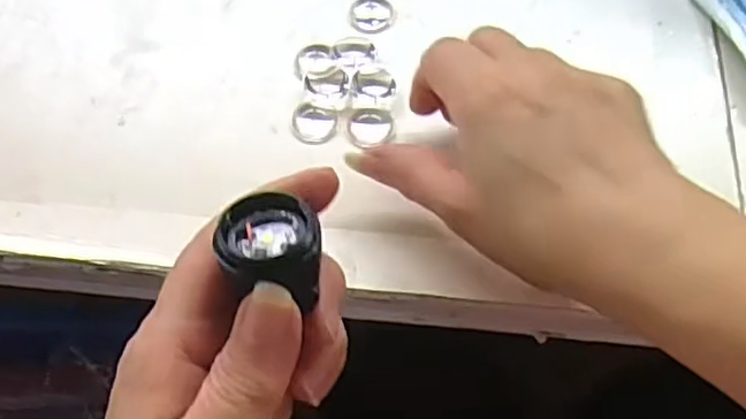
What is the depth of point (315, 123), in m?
0.333
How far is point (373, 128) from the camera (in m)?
0.334
